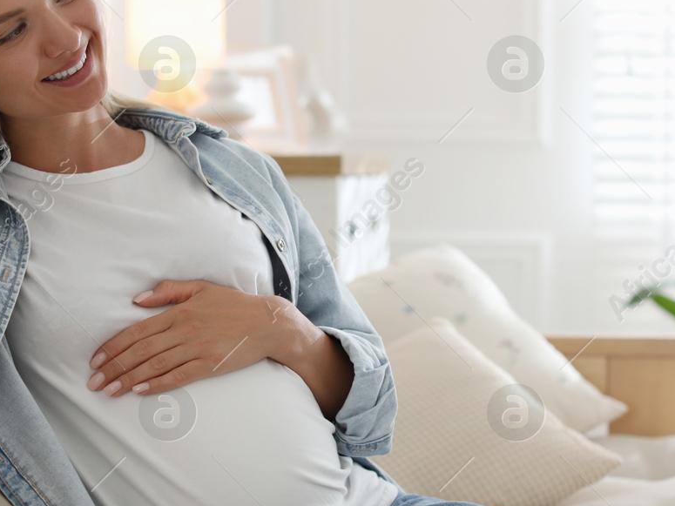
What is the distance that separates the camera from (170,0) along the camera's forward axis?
102 inches

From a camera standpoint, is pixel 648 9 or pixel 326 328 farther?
pixel 648 9

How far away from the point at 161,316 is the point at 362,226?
4.79 feet

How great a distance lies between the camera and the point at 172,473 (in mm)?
1045

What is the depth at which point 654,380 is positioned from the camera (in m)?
2.11

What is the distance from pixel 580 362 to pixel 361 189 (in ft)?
2.24

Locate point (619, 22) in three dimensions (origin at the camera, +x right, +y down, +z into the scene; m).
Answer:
(0.95, -0.77, 3.47)

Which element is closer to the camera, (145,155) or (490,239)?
(145,155)

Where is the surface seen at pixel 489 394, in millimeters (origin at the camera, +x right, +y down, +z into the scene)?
(263, 245, 1794)

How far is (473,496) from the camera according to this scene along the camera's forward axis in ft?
5.50

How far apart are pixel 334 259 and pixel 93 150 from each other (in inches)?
39.7

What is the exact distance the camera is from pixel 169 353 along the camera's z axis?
1.06m

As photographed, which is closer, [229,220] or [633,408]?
[229,220]

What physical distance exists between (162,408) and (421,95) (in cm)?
257

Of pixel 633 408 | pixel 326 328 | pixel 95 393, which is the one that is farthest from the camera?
pixel 633 408

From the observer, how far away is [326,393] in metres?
1.23

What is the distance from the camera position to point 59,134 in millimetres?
1210

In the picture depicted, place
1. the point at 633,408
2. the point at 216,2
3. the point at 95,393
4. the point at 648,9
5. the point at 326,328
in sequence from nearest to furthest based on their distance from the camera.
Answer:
the point at 95,393
the point at 326,328
the point at 633,408
the point at 216,2
the point at 648,9

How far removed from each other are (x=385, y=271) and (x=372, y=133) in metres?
1.45

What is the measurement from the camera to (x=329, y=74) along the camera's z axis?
3.51 m

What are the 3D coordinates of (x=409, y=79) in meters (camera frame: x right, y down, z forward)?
(0.24, -0.58, 3.49)

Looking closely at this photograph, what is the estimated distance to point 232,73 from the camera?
239 cm

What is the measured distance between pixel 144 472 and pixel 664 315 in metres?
2.76
